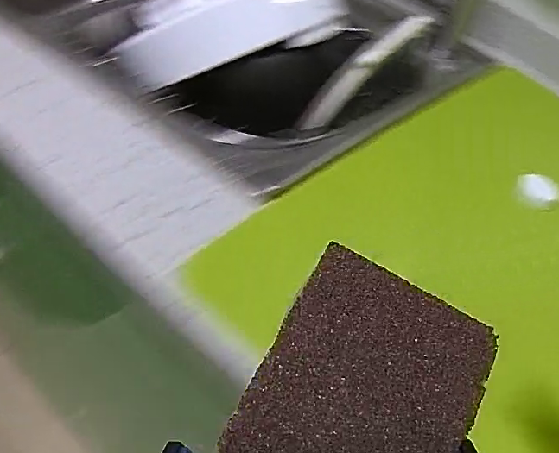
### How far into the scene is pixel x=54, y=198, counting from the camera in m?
~0.319 metres

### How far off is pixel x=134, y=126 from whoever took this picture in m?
~0.376 metres

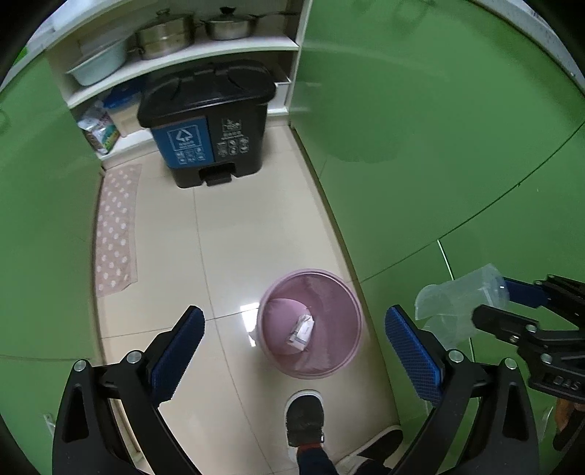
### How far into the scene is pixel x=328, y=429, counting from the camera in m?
~0.548 metres

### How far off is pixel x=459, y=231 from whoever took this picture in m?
~0.287 metres

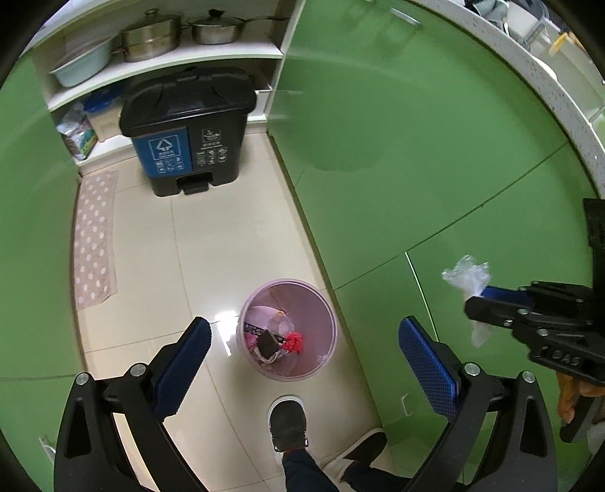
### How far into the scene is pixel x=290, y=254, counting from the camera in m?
~0.818 metres

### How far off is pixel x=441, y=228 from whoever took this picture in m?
~0.328 metres

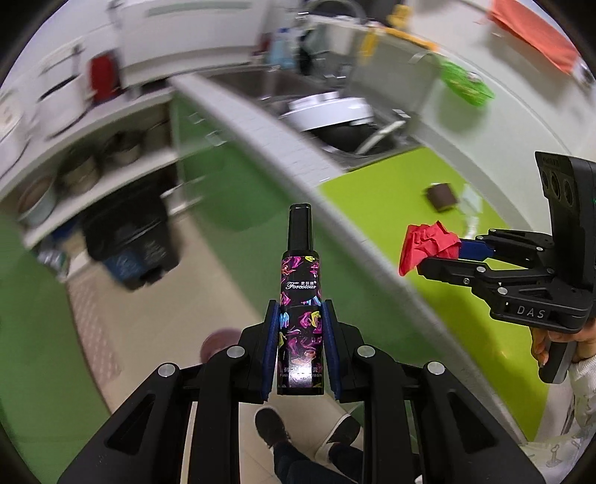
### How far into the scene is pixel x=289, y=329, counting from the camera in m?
~0.107 metres

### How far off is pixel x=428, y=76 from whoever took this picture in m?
~0.462 metres

